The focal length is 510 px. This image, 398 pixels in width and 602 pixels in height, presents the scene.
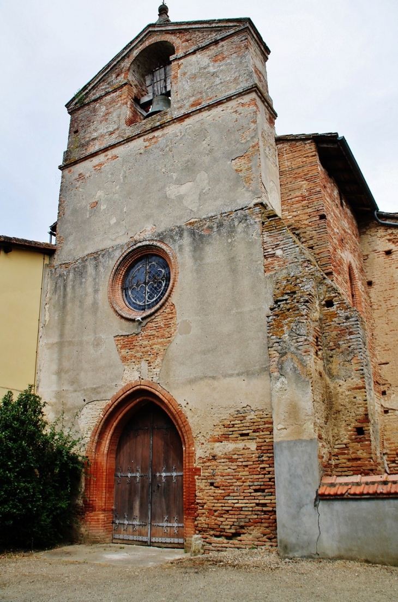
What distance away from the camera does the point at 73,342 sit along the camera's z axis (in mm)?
10672

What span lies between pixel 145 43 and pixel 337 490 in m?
11.0

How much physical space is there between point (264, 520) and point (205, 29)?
10.1 m

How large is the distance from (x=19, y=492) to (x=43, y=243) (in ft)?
18.5

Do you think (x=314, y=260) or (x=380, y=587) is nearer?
(x=380, y=587)

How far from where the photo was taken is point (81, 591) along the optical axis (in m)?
5.73

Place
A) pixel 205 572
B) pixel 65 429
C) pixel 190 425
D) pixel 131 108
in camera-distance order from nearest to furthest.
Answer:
pixel 205 572, pixel 190 425, pixel 65 429, pixel 131 108

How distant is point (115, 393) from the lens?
9641mm

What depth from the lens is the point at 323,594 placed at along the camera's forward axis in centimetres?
517

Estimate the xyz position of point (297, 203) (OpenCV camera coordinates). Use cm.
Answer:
(198, -195, 1023)

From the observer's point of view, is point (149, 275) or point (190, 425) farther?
point (149, 275)

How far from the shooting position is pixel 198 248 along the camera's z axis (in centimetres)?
952

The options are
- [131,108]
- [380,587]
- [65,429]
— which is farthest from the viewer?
[131,108]

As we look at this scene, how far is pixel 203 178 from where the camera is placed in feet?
32.9

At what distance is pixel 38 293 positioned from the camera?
37.9ft

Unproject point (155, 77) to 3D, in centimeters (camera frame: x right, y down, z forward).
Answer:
(-111, -568, 1300)

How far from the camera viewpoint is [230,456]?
806cm

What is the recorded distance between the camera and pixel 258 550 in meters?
7.32

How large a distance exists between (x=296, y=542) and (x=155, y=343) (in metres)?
4.12

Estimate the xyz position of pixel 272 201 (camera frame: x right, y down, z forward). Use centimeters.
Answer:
(141, -190, 980)

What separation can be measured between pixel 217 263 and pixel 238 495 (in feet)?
12.8

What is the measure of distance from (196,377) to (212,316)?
1083 mm
